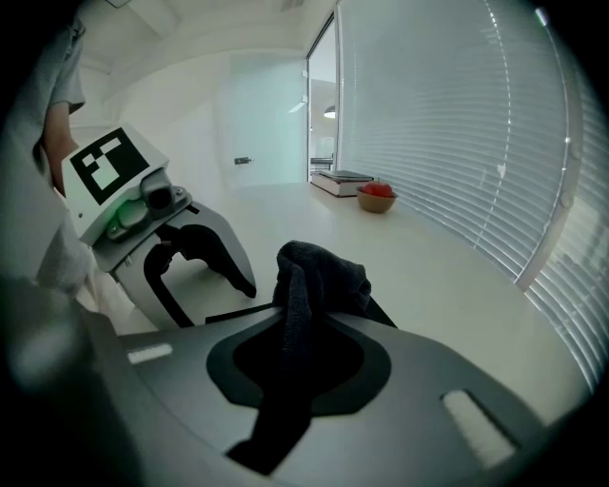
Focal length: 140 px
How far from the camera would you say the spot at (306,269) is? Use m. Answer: 0.104
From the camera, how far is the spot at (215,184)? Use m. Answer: 1.550
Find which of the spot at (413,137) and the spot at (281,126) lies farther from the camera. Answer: spot at (281,126)
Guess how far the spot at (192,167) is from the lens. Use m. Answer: 1.366
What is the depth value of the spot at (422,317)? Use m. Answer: 0.118
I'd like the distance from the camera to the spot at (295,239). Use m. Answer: 0.247
